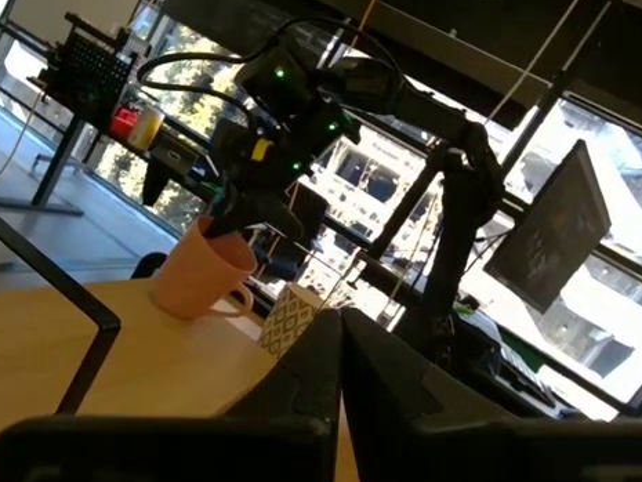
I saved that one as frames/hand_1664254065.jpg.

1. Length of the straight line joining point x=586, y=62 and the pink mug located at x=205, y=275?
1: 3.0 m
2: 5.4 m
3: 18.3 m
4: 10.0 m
1
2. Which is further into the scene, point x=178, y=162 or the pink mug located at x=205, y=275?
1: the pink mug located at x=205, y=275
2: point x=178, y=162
2
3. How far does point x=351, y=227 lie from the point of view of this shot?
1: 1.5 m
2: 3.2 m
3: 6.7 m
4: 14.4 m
2
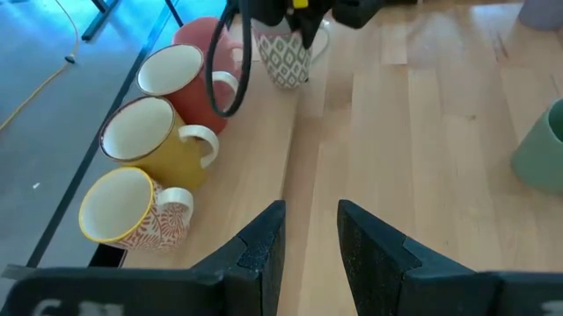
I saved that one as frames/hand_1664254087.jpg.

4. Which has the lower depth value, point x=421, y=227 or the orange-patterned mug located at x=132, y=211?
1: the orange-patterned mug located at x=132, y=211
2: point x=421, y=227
1
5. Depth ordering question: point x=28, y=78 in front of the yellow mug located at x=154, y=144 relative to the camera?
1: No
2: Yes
1
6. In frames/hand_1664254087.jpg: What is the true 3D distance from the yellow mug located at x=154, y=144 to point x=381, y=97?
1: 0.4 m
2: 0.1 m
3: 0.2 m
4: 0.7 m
1
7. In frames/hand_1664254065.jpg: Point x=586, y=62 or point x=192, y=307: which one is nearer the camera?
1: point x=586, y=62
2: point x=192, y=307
2
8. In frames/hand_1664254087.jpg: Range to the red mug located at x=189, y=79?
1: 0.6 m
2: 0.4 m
2
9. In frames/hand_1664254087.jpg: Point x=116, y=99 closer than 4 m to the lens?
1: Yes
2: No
1
